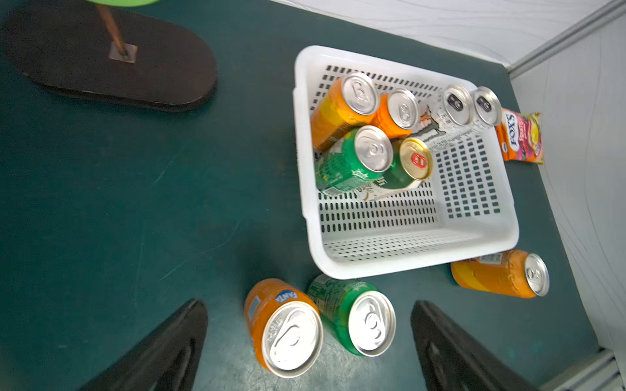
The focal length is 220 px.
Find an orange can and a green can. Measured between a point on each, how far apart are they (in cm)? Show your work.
Orange can: at (281, 314), depth ~ 18.6 cm
Green can: at (355, 308), depth ~ 21.4 cm
Gap across the image ~ 6.9 cm
Depth gap = 21.4 - 18.6 = 2.8 cm
Total distance = sqrt(gap across the image**2 + depth gap**2) = sqrt(6.9**2 + 2.8**2) = 7.4 cm
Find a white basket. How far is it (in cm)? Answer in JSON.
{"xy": [446, 222], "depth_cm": 41.0}
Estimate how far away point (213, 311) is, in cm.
26.5
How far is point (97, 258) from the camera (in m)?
0.24
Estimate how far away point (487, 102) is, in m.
0.29
